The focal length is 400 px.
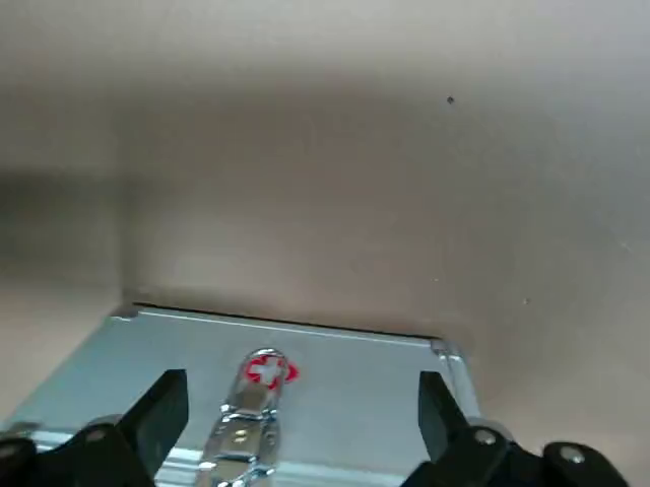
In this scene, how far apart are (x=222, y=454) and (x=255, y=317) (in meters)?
0.118

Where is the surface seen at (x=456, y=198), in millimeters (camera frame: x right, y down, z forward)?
(77, -30, 233)

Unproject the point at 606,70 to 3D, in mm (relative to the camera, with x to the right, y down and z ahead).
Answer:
(141, -90, 196)

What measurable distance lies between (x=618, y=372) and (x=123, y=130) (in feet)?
1.204

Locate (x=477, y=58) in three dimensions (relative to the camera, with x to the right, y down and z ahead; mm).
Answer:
(77, -97, 199)

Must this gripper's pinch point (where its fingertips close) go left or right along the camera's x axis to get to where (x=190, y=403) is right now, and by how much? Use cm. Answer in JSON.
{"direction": "left", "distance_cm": 6.4}

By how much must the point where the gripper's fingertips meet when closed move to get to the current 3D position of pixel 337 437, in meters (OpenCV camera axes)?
(0.014, 0.044, 0.041)

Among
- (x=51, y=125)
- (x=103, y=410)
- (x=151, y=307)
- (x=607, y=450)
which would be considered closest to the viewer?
(x=103, y=410)

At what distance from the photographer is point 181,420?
0.439 ft

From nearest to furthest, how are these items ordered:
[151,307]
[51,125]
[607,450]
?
[51,125]
[151,307]
[607,450]

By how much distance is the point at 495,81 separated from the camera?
0.203 metres

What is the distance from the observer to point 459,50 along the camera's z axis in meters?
0.199

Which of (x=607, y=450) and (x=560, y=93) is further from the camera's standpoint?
(x=607, y=450)

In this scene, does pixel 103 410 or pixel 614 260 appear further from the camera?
pixel 614 260

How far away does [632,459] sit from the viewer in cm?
31.2

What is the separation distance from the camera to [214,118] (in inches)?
8.87

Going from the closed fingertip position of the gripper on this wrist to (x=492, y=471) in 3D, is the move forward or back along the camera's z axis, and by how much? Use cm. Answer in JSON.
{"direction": "back", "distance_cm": 7.3}

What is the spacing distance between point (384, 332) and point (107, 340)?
0.602ft

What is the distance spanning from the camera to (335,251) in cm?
25.6

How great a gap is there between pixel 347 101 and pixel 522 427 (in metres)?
0.281

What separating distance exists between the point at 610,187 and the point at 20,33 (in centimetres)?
33.8

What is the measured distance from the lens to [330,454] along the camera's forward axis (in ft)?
0.617

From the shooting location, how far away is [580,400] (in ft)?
0.957

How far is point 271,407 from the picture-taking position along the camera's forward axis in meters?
0.201

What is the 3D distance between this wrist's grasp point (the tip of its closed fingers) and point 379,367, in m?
0.099

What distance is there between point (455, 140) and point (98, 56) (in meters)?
0.204

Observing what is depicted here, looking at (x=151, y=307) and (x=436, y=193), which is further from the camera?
(x=151, y=307)
